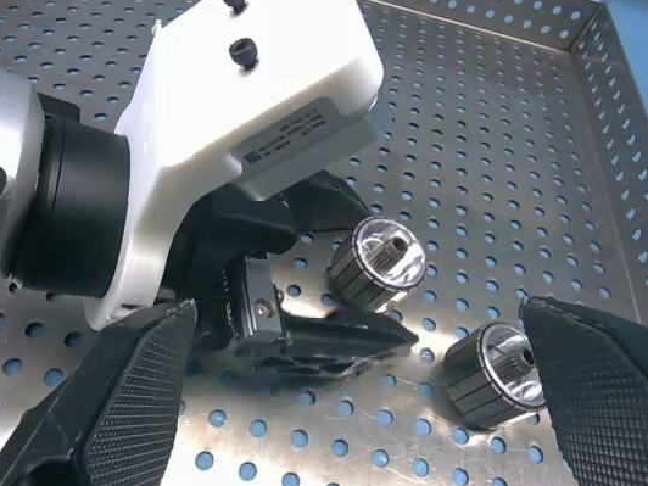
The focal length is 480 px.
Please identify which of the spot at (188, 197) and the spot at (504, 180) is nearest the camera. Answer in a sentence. I'd say the spot at (188, 197).
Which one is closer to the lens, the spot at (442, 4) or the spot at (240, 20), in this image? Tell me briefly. Going with the spot at (240, 20).
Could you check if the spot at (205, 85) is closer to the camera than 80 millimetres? No.
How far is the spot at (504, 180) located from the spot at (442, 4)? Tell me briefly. Straight line: 193 millimetres.
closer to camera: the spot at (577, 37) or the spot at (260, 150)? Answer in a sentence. The spot at (260, 150) is in front.
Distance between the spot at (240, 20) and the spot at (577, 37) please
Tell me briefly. About 391 millimetres apart.
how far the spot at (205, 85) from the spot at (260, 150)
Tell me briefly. Just about 20 millimetres.
